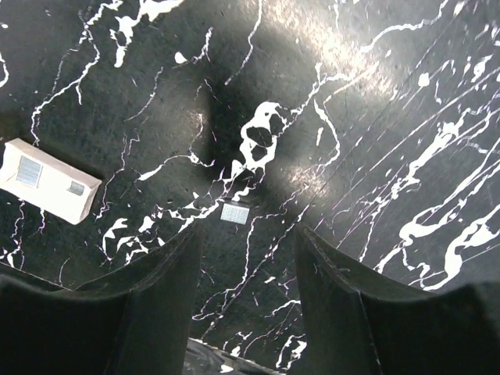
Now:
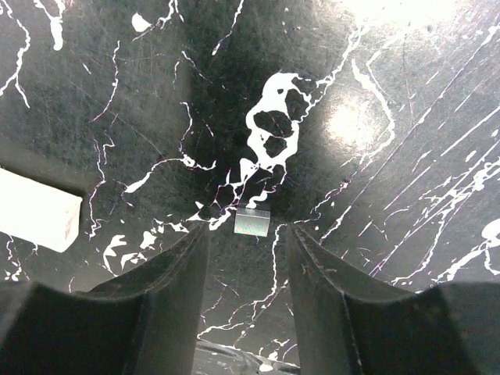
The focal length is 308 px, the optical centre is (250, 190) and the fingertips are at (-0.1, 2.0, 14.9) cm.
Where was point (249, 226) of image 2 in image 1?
[232, 216]
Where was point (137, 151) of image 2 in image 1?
[156, 146]
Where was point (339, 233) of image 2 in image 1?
[299, 227]
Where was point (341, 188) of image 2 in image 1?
[302, 189]
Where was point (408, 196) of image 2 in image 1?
[349, 199]
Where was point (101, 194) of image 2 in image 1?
[117, 180]
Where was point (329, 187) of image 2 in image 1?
[294, 188]
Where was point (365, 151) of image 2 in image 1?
[320, 162]
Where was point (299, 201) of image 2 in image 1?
[272, 197]
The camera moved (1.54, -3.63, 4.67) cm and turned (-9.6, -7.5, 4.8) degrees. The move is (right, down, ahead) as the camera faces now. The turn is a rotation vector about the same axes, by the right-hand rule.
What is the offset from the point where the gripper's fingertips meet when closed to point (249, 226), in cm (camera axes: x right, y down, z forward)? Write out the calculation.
Match in image 1: (232, 216)
Lens distortion: small
Corrected for the turn = (232, 216) rotated by (9.6, 7.5, -4.8) degrees = (272, 164)
Shift in y = 164 - 226 = -62 px
Pixels from centre = 164 - 190 = -26 px
Depth = (focal length × move down - pixels from centre × move ahead) / shift = (308 × (-3.63) - (-26) × 4.67) / (-62) = (-1118.04 - (-121.42)) / (-62) = -996.62 / (-62) = 16.1 cm
Right of the camera = (x - centre x) × depth / focal length = (249 - 250) × 16.1 / 308 = -0.1 cm
Down from the camera = (y - centre y) × depth / focal length = (226 - 190) × 16.1 / 308 = 1.9 cm
Offset = (right, down, depth) - fingertips = (-0.1, 1.9, 16.1) - (-0.1, 2.0, 14.9) = (0.0, -0.1, 1.2) cm
Is that point where the fingertips would close? maybe
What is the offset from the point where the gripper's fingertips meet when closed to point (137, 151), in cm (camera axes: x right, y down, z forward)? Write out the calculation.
Match in image 1: (156, 146)
Lens distortion: small
Corrected for the turn = (156, 146) rotated by (9.6, 7.5, -4.8) degrees = (191, 100)
Shift in x = 191 - 137 = 54 px
Pixels from centre = 191 - 250 = -59 px
Depth = (focal length × move right - pixels from centre × move ahead) / shift = (308 × 1.54 - (-59) × 4.67) / 54 = (474.32 - (-275.53)) / 54 = 749.85 / 54 = 13.9 cm
Right of the camera = (x - centre x) × depth / focal length = (137 - 250) × 13.9 / 308 = -5.1 cm
Down from the camera = (y - centre y) × depth / focal length = (151 - 190) × 13.9 / 308 = -1.8 cm
Offset = (right, down, depth) - fingertips = (-5.1, -1.8, 13.9) - (-0.1, 2.0, 14.9) = (-5.0, -3.8, -1.0) cm
Is that point where the fingertips would close? no
